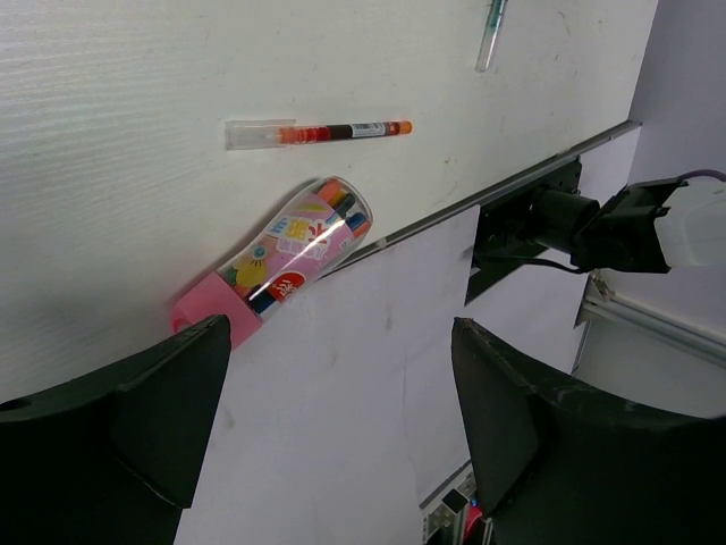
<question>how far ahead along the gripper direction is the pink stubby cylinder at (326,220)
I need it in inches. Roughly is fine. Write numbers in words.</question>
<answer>four inches</answer>
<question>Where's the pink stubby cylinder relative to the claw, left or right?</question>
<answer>left</answer>
